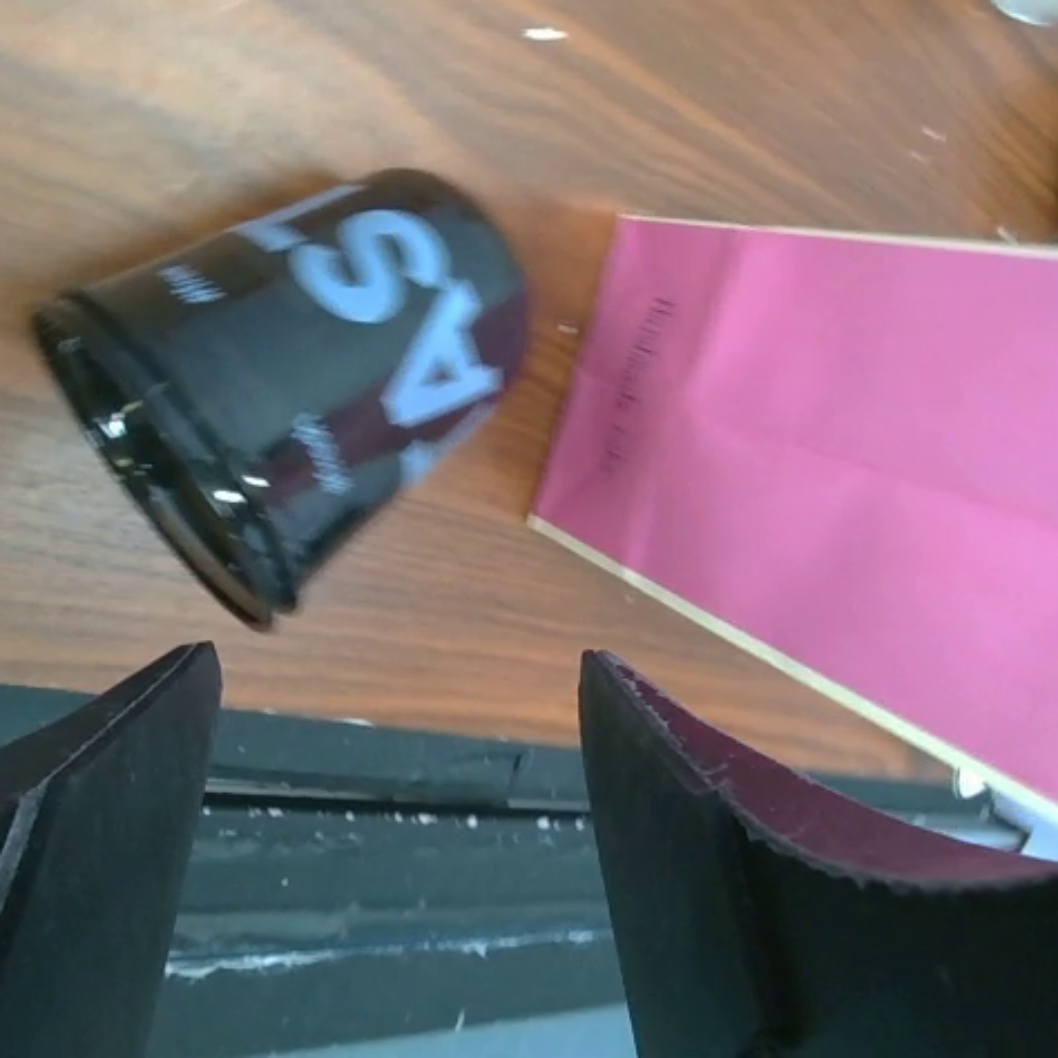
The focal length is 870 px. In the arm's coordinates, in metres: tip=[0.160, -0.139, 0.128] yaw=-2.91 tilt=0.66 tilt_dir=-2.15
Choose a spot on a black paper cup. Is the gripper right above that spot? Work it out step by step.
Black paper cup: pixel (277, 376)
Where the gripper would land: (298, 572)
Offset right in the image ≈ -0.001 m
Offset up in the image ≈ 0.041 m
Image right, in the arm's axes = (cos(yaw), sin(yaw)) = (cos(-2.91), sin(-2.91)) = (-0.973, -0.230)
Image up, in the arm's axes = (-sin(yaw), cos(yaw)) = (0.230, -0.973)
Move = offset right × image right + offset up × image up = -0.001 × (-0.973, -0.230) + 0.041 × (0.230, -0.973) = (0.010, -0.040) m
Goal = tip + move = (0.160, -0.139) + (0.010, -0.040) = (0.170, -0.179) m
Distance to move = √(0.010² + (-0.040)²) = 0.041 m
Lined up (within 0.02 m)? 0.041 ≥ 0.02, so no
